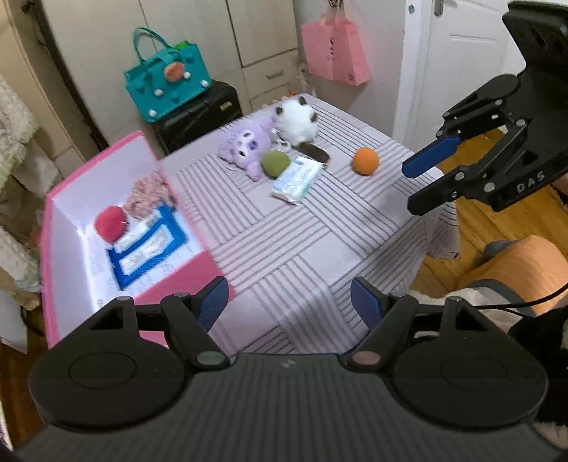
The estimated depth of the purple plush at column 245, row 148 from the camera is 41.2 cm.
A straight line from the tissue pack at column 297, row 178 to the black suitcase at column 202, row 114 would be 71.9 cm long.
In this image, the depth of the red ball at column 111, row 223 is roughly 34.8 cm.
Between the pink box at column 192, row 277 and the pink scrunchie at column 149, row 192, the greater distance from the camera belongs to the pink scrunchie.
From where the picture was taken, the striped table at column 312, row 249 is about 33.2 cm away.
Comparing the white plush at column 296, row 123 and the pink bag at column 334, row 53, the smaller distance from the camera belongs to the white plush.
